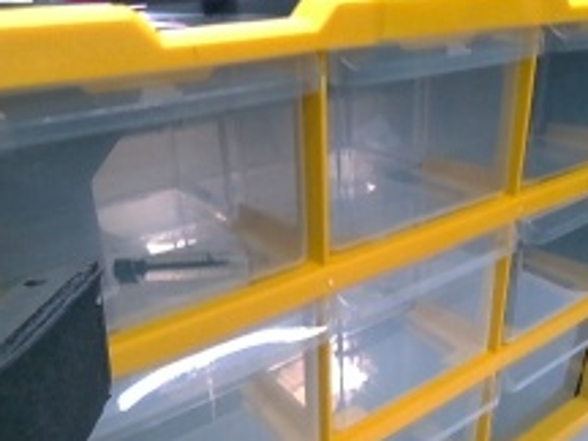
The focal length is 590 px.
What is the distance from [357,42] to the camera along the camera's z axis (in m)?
0.20

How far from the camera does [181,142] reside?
0.617 ft

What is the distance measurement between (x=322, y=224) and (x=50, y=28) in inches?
4.65

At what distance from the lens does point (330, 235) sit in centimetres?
23.8

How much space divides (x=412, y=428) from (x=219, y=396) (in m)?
0.12

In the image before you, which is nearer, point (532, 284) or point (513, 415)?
point (532, 284)

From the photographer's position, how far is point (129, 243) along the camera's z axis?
0.617ft

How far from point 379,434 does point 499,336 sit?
0.10 metres

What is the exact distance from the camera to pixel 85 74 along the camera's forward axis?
0.15m

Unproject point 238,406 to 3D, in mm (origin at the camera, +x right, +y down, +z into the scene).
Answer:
(-22, 75, 234)

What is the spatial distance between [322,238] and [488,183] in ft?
0.35

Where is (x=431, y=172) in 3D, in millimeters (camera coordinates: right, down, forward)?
(61, -21, 263)

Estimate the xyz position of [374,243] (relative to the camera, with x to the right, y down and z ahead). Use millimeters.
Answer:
(34, 10, 252)

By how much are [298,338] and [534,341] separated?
0.19 meters

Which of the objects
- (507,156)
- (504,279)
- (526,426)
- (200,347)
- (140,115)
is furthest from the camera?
(526,426)

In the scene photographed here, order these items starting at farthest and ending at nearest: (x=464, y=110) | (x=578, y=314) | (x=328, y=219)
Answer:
(x=578, y=314) → (x=464, y=110) → (x=328, y=219)

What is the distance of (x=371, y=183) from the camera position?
243 mm

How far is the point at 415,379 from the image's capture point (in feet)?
1.00

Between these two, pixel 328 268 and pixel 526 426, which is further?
pixel 526 426

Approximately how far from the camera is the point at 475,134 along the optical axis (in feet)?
0.90

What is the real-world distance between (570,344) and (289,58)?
11.39 inches

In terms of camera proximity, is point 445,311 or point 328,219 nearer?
point 328,219

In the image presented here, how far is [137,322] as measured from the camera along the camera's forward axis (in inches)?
7.78
